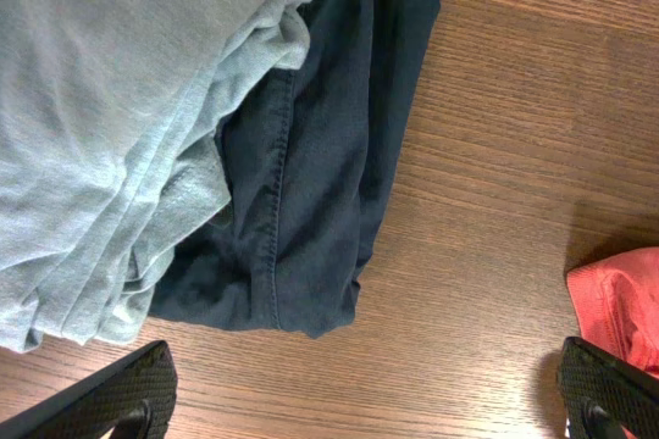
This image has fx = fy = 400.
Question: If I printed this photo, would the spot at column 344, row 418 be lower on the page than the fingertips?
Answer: Yes.

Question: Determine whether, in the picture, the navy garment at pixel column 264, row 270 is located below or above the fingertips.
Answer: The navy garment at pixel column 264, row 270 appears above the fingertips in the picture.

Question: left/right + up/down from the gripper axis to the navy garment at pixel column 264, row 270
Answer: Move the gripper 0.048 meters left and 0.028 meters down.

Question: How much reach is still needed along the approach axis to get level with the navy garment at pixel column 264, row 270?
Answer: Close to 0.083 meters.

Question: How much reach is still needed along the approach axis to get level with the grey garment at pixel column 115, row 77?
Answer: Close to 0.055 meters.

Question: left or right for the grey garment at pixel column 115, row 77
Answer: Left, that's it.

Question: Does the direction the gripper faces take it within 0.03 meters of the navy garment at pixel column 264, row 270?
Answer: no

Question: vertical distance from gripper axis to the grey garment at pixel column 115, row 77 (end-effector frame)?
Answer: Just 0.059 meters up.

